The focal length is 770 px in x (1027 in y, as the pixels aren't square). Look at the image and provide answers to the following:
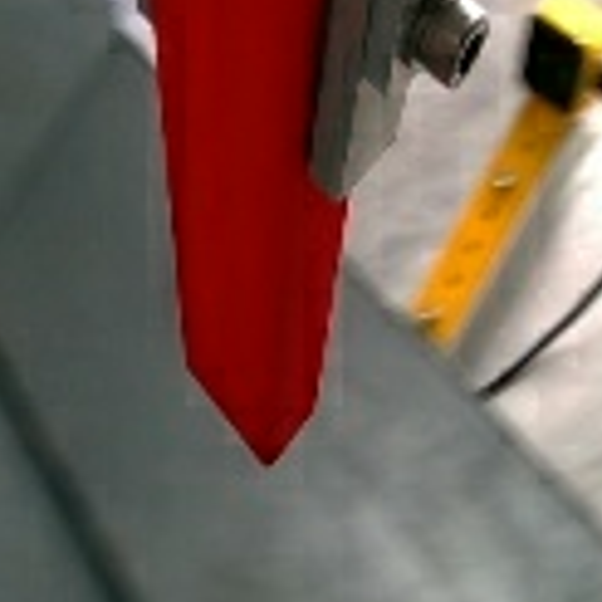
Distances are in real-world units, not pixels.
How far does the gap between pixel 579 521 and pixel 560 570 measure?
25 millimetres

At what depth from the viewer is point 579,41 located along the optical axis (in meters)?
0.455

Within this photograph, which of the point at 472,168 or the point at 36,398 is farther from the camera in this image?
the point at 472,168

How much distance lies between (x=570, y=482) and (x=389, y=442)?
146 mm

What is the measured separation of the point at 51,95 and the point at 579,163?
370 mm

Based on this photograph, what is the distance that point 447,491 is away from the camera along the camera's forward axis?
413 millimetres

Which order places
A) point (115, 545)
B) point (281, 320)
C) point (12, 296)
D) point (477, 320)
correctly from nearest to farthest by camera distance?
point (281, 320) < point (115, 545) < point (12, 296) < point (477, 320)

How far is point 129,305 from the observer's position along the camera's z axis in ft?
1.525

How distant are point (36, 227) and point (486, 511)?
0.306 metres

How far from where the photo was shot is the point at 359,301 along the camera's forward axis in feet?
1.563

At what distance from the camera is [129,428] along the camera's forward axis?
42.3 centimetres

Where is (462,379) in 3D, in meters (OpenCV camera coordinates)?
(0.090, 0.032, 0.453)

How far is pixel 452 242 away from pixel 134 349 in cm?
21.5

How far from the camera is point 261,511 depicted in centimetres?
40.1

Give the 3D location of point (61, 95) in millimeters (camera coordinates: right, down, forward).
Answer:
(-179, -115, 551)

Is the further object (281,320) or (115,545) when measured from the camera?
(115,545)

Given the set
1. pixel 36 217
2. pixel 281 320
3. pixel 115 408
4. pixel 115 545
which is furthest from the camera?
pixel 36 217

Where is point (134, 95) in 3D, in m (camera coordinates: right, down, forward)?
(-0.126, -0.117, 0.566)

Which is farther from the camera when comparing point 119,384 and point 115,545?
point 119,384

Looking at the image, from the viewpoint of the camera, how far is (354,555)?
1.290 feet

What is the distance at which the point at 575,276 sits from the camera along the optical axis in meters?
0.520

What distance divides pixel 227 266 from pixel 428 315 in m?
0.362

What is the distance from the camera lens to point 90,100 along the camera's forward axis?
562 mm
